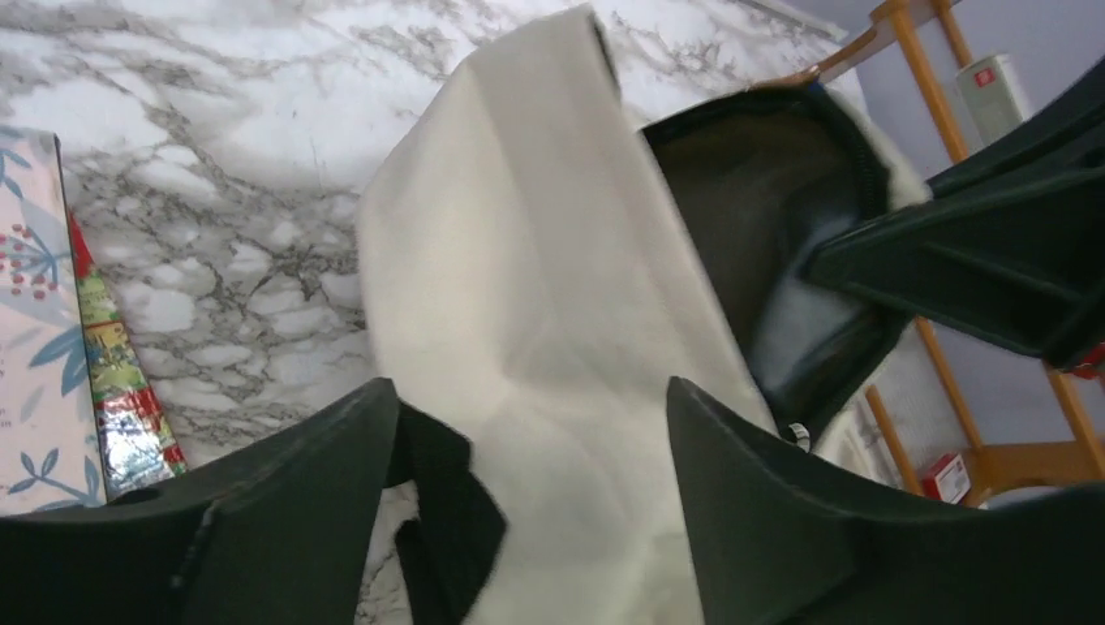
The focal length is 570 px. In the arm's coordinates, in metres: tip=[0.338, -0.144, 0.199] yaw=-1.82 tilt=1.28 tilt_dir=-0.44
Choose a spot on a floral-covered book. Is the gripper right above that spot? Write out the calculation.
Floral-covered book: pixel (51, 474)
Where the gripper would land: (456, 417)
Gap right in the picture ≈ -0.111 m
Gap up in the picture ≈ -0.017 m
Picture right, in the arm's axes = (cos(yaw), sin(yaw)) = (cos(-1.82), sin(-1.82)) = (-0.247, -0.969)
Picture up, in the arm's axes = (-sin(yaw), cos(yaw)) = (0.969, -0.247)
Move = gap right × picture right + gap up × picture up = -0.111 × (-0.247, -0.969) + (-0.017) × (0.969, -0.247) = (0.011, 0.112) m
New position = tip + move = (0.338, -0.144) + (0.011, 0.112) = (0.349, -0.032) m
Length of the move = √(0.011² + 0.112²) = 0.113 m
Lined up (within 0.02 m)? 0.113 ≥ 0.02, so no
